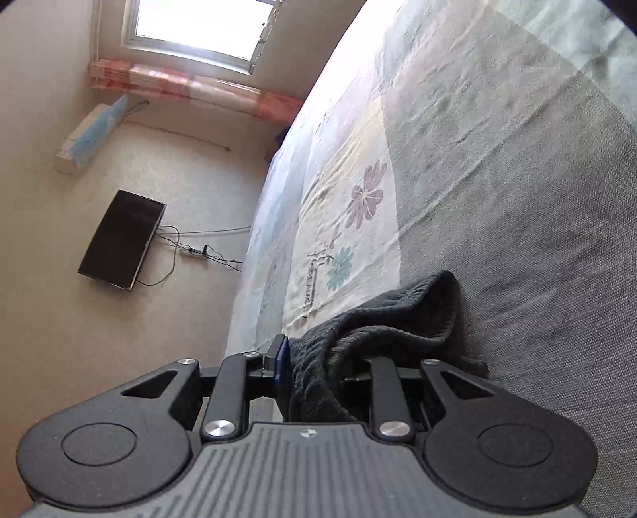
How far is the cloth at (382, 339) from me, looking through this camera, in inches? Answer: About 4.8 inches from the camera.
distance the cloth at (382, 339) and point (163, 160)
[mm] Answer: About 2719 millimetres apart.
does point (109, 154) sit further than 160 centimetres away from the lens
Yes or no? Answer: yes
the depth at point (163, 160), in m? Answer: It's about 2.262 metres away.
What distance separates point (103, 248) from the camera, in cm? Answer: About 167.9 centimetres.
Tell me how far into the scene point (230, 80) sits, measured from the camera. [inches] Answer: Estimated at 87.4 inches.
